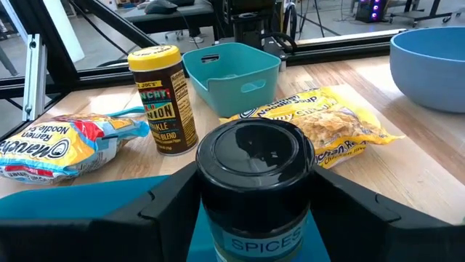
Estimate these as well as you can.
(1) Tell me the distance from the camera to the black-lidded spice jar.
Solution: 0.076 m
